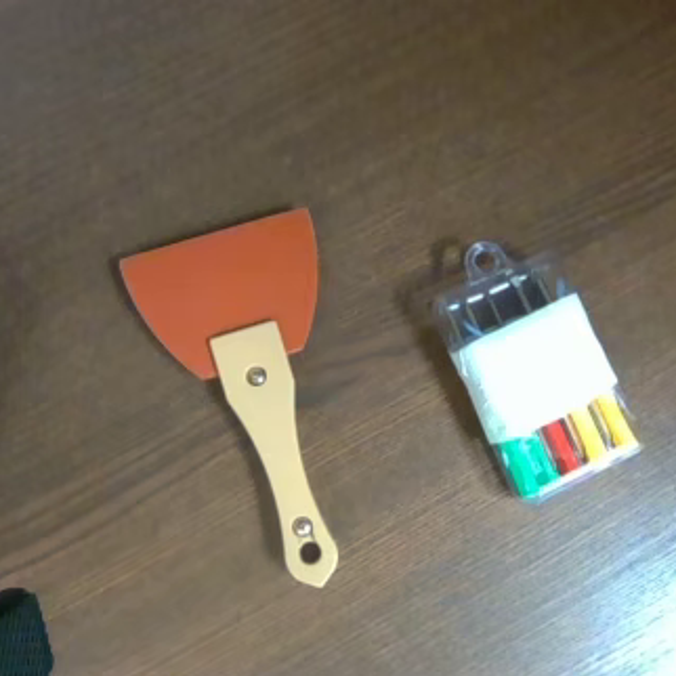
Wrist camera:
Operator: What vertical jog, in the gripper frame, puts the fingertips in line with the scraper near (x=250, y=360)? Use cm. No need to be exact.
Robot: down 6cm
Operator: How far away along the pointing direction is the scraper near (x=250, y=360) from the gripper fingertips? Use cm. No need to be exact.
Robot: 24cm
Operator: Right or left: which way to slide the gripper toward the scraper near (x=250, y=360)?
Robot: left
